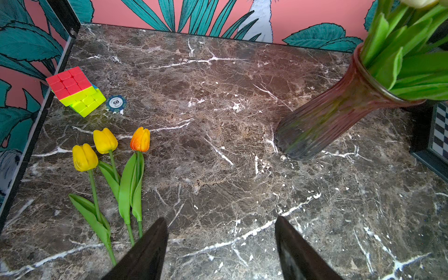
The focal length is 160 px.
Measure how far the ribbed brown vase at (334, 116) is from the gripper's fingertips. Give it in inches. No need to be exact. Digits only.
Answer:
10
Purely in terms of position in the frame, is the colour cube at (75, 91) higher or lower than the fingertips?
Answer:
higher
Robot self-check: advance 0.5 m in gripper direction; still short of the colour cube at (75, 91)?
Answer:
nope
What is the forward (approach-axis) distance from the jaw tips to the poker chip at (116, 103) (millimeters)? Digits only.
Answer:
274
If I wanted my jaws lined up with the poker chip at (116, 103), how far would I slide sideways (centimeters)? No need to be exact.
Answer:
23 left
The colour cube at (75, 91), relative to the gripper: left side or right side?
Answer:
left
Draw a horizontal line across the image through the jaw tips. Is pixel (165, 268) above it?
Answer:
nope
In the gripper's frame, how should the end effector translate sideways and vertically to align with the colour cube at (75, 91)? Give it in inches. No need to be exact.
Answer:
10 left, 1 up
